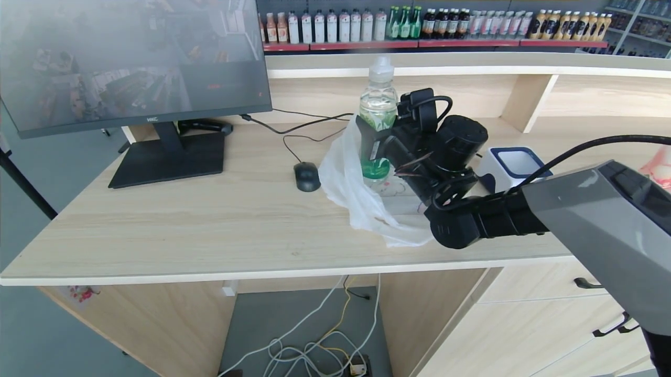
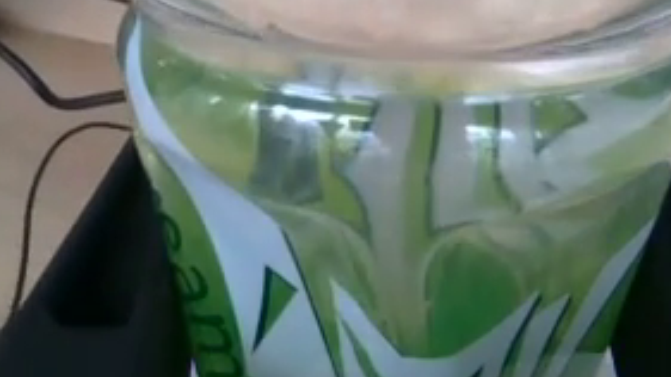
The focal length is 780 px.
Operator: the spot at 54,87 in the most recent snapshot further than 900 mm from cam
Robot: no
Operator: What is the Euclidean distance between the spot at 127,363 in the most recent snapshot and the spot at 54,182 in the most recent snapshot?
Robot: About 312 mm.
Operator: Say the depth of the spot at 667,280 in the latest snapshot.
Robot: 89 mm from the camera.
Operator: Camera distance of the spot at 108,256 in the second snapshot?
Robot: I'd estimate 93 mm.
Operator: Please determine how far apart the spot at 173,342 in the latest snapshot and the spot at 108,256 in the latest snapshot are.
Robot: Approximately 13 mm.
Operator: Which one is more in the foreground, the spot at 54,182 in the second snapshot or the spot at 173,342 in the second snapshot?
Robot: Going with the spot at 173,342 in the second snapshot.
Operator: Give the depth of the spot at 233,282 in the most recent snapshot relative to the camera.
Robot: Depth: 84 mm.
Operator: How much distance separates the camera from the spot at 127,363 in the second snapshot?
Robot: Looks like 78 mm.
